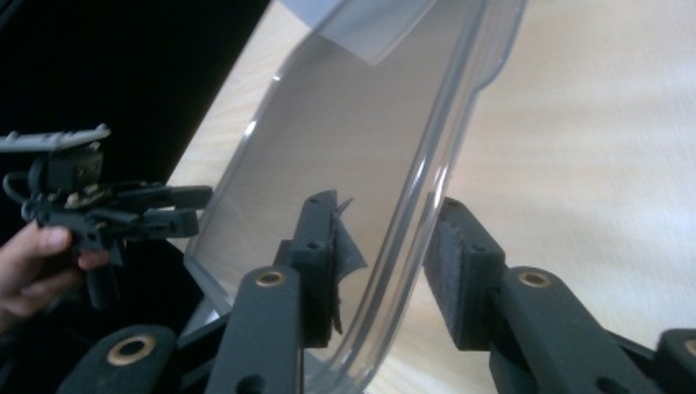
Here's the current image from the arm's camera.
Guess how far the spot at (558, 63) is from the lens. Give it in millimeters.
160 millimetres from the camera.

What's the depth of the spot at (583, 178) in this frame (millimeters)?
Around 130 millimetres.

I'd like to know the distance between the spot at (558, 173) and the spot at (537, 71). Give it in millimeters.
Roughly 57 millimetres in a straight line.

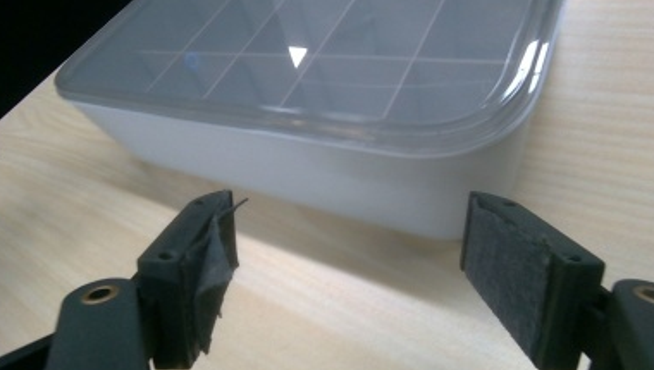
Guess how far the spot at (136, 228) is from the lens. Give it in millimeters.
275 millimetres from the camera.

What's the depth of the spot at (198, 157) in this frame (millimeters)?
Around 249 millimetres.

I'd like to know the distance between the spot at (625, 172) and the spot at (429, 197). Give it in millimeters.
Roughly 114 millimetres in a straight line.

